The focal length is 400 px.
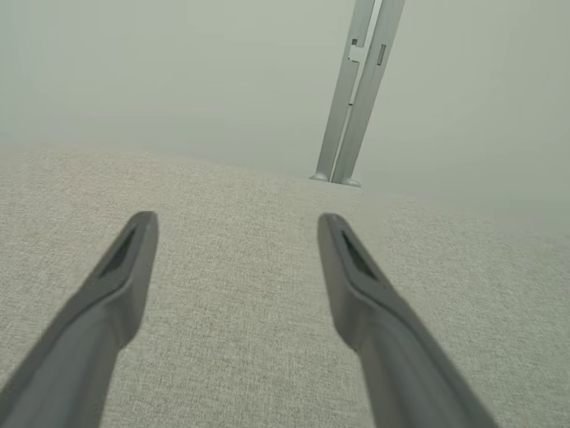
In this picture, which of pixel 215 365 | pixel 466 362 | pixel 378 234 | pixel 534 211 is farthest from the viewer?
pixel 534 211

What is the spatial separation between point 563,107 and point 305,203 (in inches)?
24.45

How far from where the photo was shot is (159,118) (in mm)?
779

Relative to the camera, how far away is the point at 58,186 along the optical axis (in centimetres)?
37.5

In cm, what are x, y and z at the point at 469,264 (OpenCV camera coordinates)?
(16.0, 4.4, 37.7)

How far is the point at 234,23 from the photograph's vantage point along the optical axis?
69.5cm

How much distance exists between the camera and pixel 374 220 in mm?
417

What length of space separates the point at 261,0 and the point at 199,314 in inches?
23.69

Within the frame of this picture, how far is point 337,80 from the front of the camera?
0.750 meters

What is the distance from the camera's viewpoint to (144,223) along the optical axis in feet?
0.304

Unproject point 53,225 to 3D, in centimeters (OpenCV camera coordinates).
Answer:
(-19.6, 1.0, 31.5)

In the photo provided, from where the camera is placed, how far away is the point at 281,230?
367 mm

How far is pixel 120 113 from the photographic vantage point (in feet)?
2.529

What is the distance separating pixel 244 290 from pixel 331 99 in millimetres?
559

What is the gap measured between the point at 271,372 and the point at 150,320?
0.271 feet

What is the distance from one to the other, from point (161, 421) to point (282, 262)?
0.513 ft

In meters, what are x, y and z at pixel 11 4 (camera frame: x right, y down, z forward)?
(-0.506, -0.392, 0.659)

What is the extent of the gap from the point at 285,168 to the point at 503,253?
0.490 m

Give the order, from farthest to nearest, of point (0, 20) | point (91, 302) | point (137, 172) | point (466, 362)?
1. point (0, 20)
2. point (137, 172)
3. point (466, 362)
4. point (91, 302)

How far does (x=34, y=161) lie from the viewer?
42.0cm

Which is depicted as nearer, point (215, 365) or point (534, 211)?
point (215, 365)

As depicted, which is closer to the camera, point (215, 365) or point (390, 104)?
point (215, 365)

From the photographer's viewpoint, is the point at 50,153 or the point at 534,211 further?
the point at 534,211
